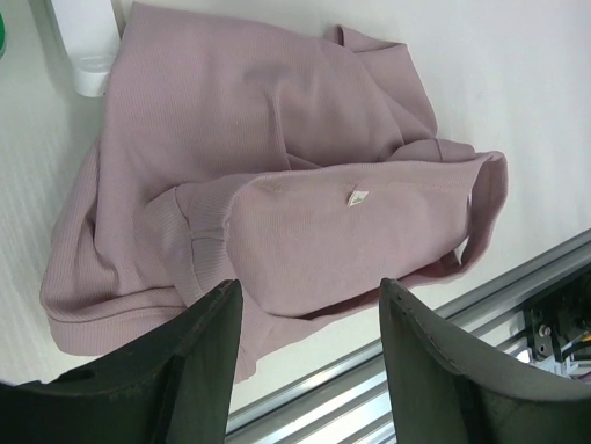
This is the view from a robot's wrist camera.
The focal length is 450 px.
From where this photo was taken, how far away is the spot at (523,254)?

45.1 cm

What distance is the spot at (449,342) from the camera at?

9.0 cm

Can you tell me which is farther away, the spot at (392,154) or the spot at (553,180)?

The spot at (553,180)

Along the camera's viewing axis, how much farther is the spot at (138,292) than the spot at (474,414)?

20.4 cm

